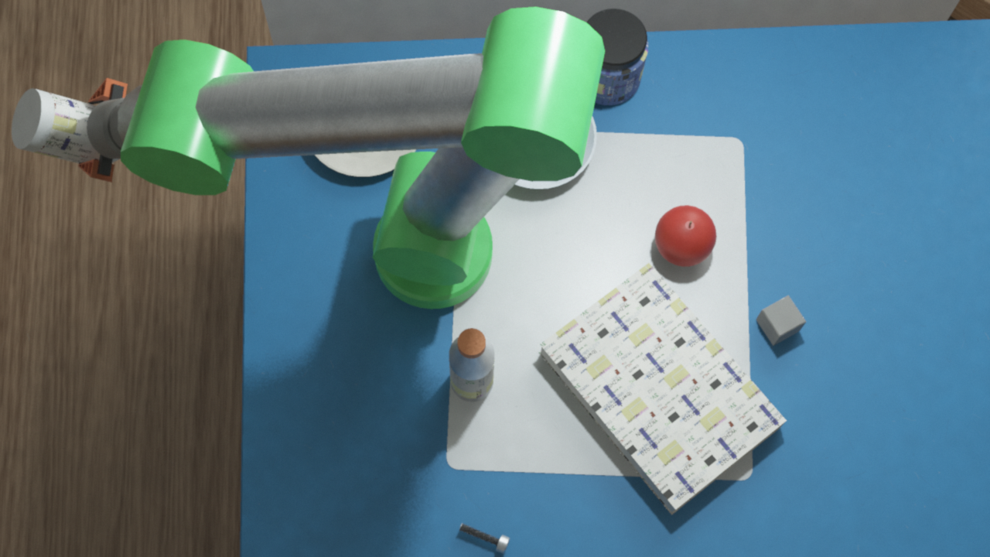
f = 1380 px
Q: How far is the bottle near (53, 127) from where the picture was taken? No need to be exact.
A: ~5 ft.
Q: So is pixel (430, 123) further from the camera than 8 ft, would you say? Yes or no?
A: No.
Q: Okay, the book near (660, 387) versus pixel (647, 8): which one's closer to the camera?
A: The book near (660, 387).
